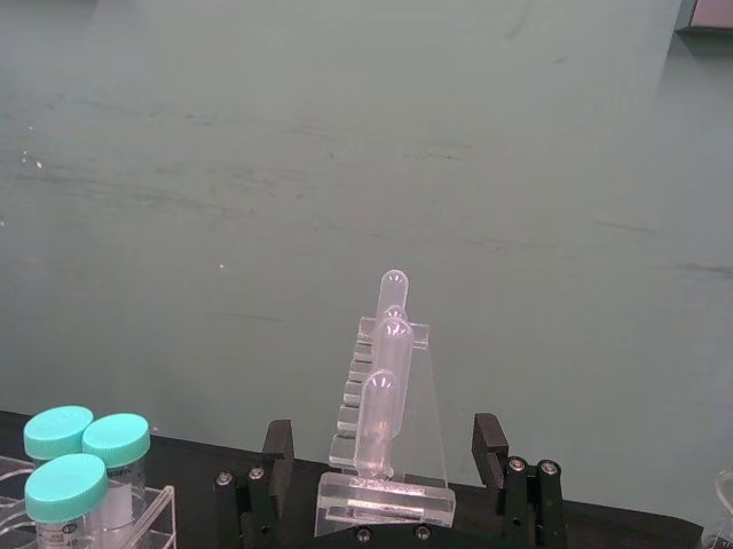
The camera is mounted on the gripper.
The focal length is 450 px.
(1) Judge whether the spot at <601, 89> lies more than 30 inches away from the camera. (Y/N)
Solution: N
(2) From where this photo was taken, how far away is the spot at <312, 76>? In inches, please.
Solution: about 25.9 inches
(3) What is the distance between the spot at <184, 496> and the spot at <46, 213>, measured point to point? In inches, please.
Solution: about 24.9 inches
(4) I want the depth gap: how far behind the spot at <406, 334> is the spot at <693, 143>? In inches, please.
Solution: about 17.9 inches
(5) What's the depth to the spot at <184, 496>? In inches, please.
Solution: about 14.7 inches
